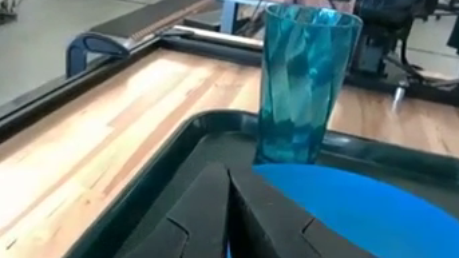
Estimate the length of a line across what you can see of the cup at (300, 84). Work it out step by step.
True size ≈ 7.8 cm
Opposite edges: (261, 82), (341, 87)
Apparent size = √((341 − 261)² + (87 − 82)²) = 80 px
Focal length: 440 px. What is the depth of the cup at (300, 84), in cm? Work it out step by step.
Depth = focal length × true size ÷ apparent size = 440 × 7.8 ÷ 80 = 42.9 cm
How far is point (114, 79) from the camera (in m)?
0.648
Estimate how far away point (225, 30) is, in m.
1.850
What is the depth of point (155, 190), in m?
0.394
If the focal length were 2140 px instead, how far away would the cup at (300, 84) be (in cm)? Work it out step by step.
Depth = focal length × true size ÷ apparent size = 2140 × 7.8 ÷ 80 = 208.7 cm
